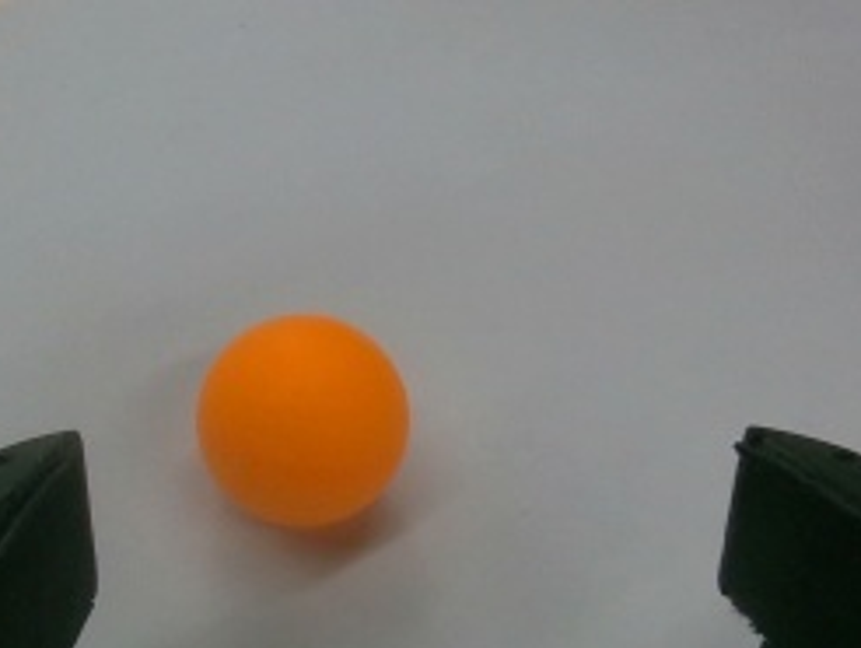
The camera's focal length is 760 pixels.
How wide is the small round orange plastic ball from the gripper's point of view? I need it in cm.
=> 3.8 centimeters
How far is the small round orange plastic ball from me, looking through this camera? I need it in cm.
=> 13.0 centimeters
